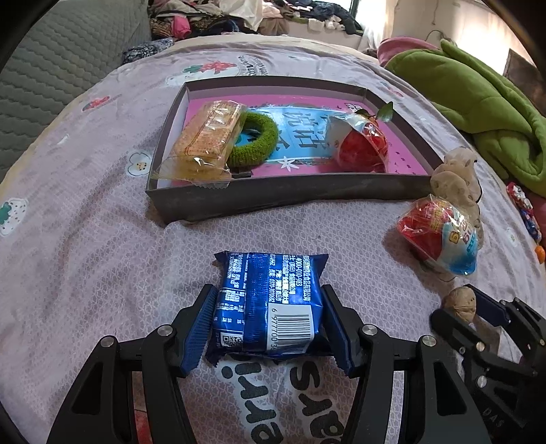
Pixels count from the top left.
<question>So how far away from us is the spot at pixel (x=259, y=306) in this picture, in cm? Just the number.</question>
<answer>9.6</answer>
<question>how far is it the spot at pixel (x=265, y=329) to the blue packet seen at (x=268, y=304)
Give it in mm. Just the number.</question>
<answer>12</answer>
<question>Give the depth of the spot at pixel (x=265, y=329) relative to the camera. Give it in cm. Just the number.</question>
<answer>8.9</answer>
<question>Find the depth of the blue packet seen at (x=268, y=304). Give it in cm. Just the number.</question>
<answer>9.7</answer>
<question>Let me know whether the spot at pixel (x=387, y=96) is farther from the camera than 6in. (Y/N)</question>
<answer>Y.</answer>
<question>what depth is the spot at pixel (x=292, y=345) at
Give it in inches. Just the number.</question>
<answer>3.5</answer>
